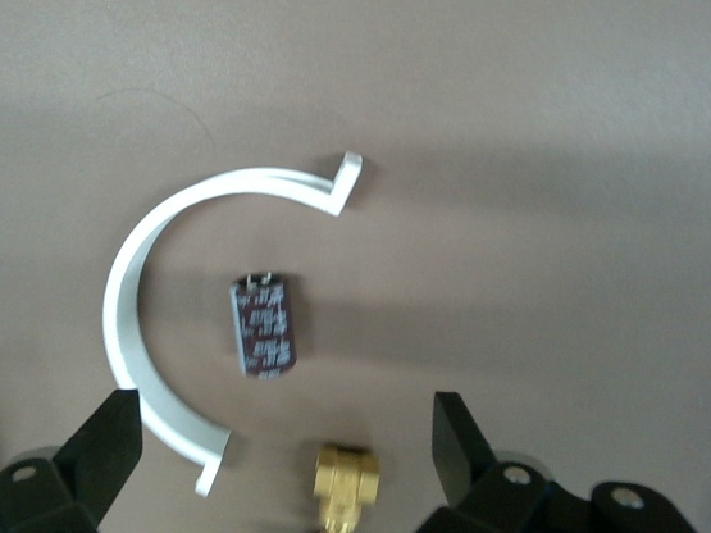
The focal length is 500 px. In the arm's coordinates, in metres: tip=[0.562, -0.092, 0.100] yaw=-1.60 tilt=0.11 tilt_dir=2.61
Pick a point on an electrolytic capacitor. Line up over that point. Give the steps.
Electrolytic capacitor: at (263, 326)
Going straight down, the gripper lands at: (309, 309)
Offset right in the picture ≈ -0.021 m
Offset up in the picture ≈ 0.000 m
Picture right, in the arm's axes = (cos(yaw), sin(yaw)) = (cos(-1.60), sin(-1.60)) = (-0.029, -1.000)
Picture up, in the arm's axes = (-sin(yaw), cos(yaw)) = (1.000, -0.029)
Move = offset right × picture right + offset up × picture up = -0.021 × (-0.029, -1.000) + 0.000 × (1.000, -0.029) = (0.001, 0.021) m
Target = tip + move = (0.562, -0.092) + (0.001, 0.021) = (0.563, -0.071) m
Length of the move = √(0.001² + 0.021²) = 0.021 m
Lined up already (within 0.02 m)? 0.021 ≥ 0.02, so no
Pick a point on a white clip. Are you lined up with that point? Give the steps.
White clip: at (124, 322)
Going straight down, the gripper lands at: (309, 309)
Offset right in the picture ≈ -0.097 m
Offset up in the picture ≈ -0.003 m
Picture right, in the arm's axes = (cos(yaw), sin(yaw)) = (cos(-1.60), sin(-1.60)) = (-0.029, -1.000)
Picture up, in the arm's axes = (-sin(yaw), cos(yaw)) = (1.000, -0.029)
Move = offset right × picture right + offset up × picture up = -0.097 × (-0.029, -1.000) + (-0.003) × (1.000, -0.029) = (0.000, 0.097) m
Target = tip + move = (0.562, -0.092) + (0.000, 0.097) = (0.562, 0.005) m
Length of the move = √(0.000² + 0.097²) = 0.097 m
Lined up (within 0.02 m)? 0.097 ≥ 0.02, so no
